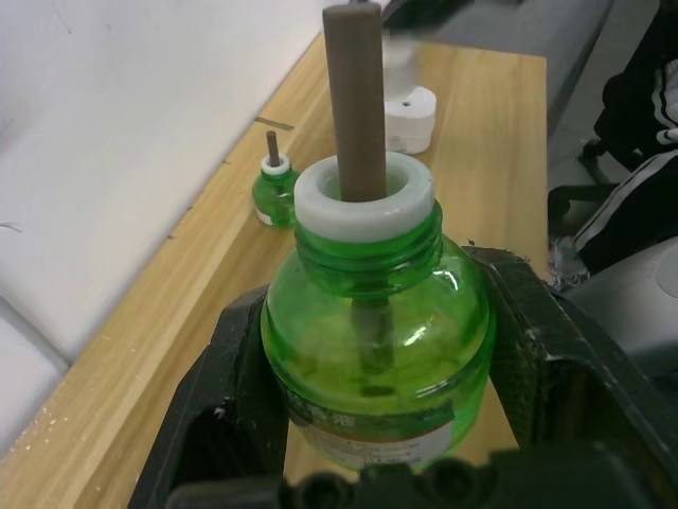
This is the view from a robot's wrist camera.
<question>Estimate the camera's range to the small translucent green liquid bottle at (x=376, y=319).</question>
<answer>6.7 centimetres</answer>
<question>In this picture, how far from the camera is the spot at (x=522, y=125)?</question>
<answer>43.2 centimetres</answer>
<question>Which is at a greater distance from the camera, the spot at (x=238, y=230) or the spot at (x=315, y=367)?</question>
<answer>the spot at (x=238, y=230)</answer>
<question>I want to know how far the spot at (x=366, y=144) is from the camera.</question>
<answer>6.5 centimetres</answer>
